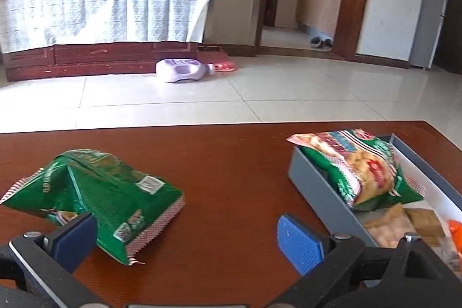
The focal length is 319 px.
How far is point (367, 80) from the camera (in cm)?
215.8
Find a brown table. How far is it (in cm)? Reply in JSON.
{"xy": [223, 174], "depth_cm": 35.3}
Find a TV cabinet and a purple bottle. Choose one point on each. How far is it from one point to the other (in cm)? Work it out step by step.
TV cabinet: pixel (104, 17), depth ≈ 161.3 cm
Purple bottle: pixel (184, 70), depth ≈ 173.0 cm
Offset across the image ≈ 53.2 cm
Depth offset = 173.0 - 161.3 = 11.7 cm
Total distance = √(offset across the image² + depth offset²) = √(53.2² + 11.7²) = 54.5 cm
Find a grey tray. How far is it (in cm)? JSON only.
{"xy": [316, 191], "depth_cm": 29.6}
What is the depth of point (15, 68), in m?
1.666
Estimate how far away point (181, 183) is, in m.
0.336
